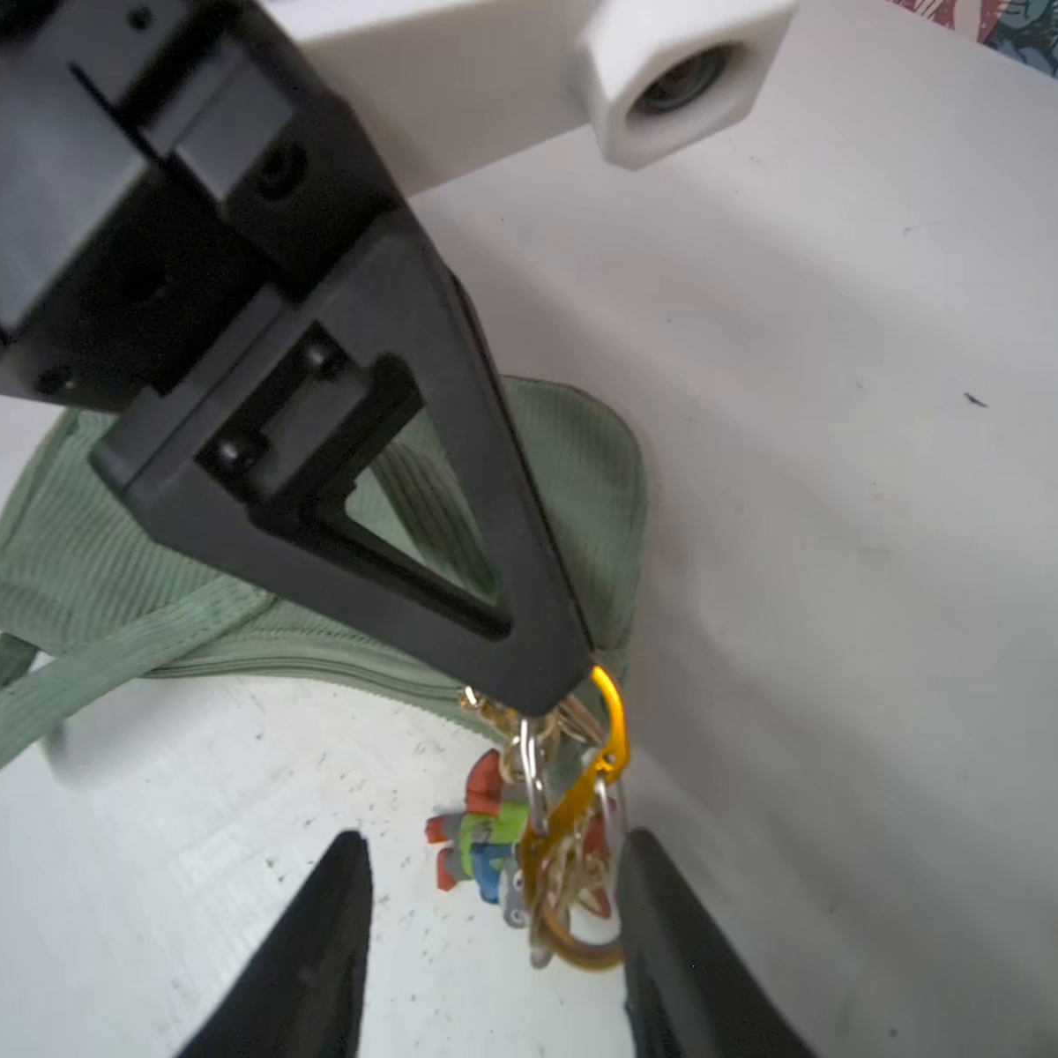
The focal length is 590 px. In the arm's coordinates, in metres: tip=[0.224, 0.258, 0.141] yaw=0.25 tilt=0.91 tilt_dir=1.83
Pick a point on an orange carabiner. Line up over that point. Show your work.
Orange carabiner: pixel (604, 760)
Where the gripper would land: (496, 843)
Gap right in the picture ≈ 0.020 m
Gap up in the picture ≈ 0.015 m
Picture right, in the arm's axes = (cos(yaw), sin(yaw)) = (cos(0.25), sin(0.25)) = (0.969, 0.247)
Picture up, in the arm's axes = (-sin(yaw), cos(yaw)) = (-0.247, 0.969)
Move = gap right * picture right + gap up * picture up = 0.020 * (0.969, 0.247) + 0.015 * (-0.247, 0.969) = (0.016, 0.019) m
Goal = tip + move = (0.224, 0.258) + (0.016, 0.019) = (0.240, 0.277) m
Distance to move = sqrt(0.016^2 + 0.019^2) = 0.025 m
Lined up already (within 0.02 m)? 0.025 >= 0.02, so no
